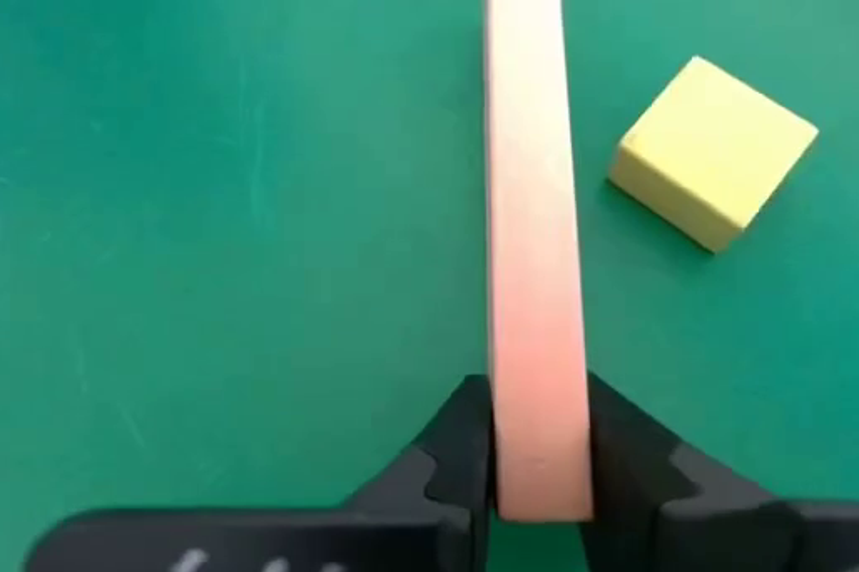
Find the true width of the yellow cube.
[1] 29 mm
[2] 47 mm
[3] 125 mm
[4] 77 mm

[1] 29 mm

Along the viewing direction, how far away is the yellow cube?
[1] 106 mm
[2] 173 mm
[3] 466 mm
[4] 284 mm

[1] 106 mm

